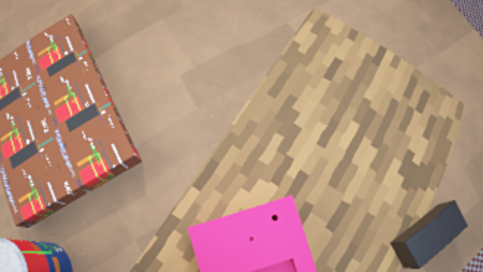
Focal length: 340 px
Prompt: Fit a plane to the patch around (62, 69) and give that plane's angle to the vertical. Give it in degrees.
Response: 90

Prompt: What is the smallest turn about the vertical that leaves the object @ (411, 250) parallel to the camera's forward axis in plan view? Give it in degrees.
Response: 56

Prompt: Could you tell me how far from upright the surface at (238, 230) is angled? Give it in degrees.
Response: 90

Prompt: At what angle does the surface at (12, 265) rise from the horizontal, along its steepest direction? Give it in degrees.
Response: 1

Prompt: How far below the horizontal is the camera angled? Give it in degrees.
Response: 71

